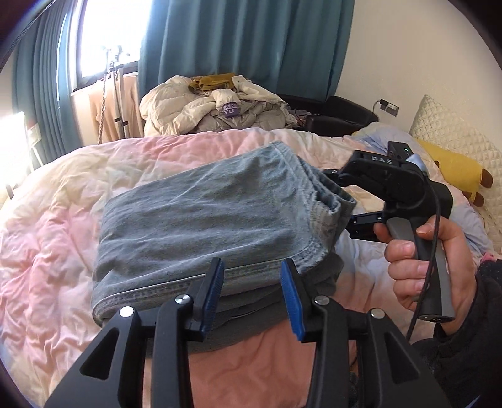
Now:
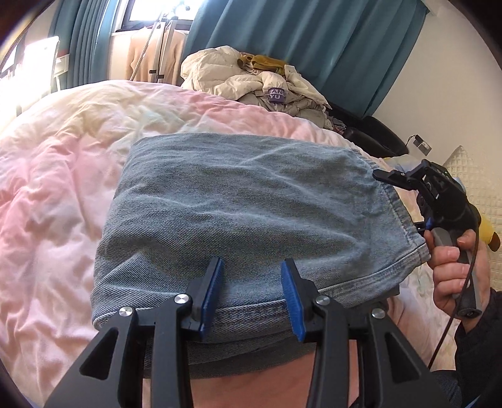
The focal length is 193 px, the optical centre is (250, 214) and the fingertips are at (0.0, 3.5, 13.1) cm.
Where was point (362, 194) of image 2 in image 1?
[277, 185]
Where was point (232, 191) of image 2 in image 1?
[163, 223]
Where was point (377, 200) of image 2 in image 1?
[290, 181]
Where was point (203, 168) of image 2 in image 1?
[143, 213]
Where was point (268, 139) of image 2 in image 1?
[195, 171]
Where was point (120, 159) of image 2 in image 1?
[100, 217]
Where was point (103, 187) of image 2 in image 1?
[93, 241]
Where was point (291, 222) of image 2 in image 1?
[205, 234]
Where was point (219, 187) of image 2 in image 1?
[155, 223]
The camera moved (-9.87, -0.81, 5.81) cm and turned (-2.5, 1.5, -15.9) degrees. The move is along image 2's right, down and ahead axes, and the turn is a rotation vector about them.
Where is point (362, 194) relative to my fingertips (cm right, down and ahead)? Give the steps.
Match in image 1: (277, 185)
Lens distortion: too large to triangulate
Depth ≈ 21.4 cm
Right of the camera ≈ 14.2 cm
Down from the camera ≈ -2.5 cm
Offset = (right, down, depth) - fingertips = (14.2, -2.5, 21.4) - (0.0, 3.5, 13.1) = (14.2, -6.0, 8.3) cm
Between the fingers? no
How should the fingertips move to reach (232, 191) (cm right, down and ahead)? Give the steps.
Match in image 1: (163, 223)
Lens distortion: too large to triangulate
Depth ≈ 16.1 cm
Right of the camera = (x - centre x) * depth / focal length = (232 - 250) * 16.1 / 193 = -1.5 cm
Down from the camera = (y - centre y) * depth / focal length = (191 - 214) * 16.1 / 193 = -1.9 cm
Offset = (right, down, depth) - fingertips = (-1.5, -1.9, 16.1) - (0.0, 3.5, 13.1) = (-1.5, -5.4, 3.0) cm
Between the fingers? no
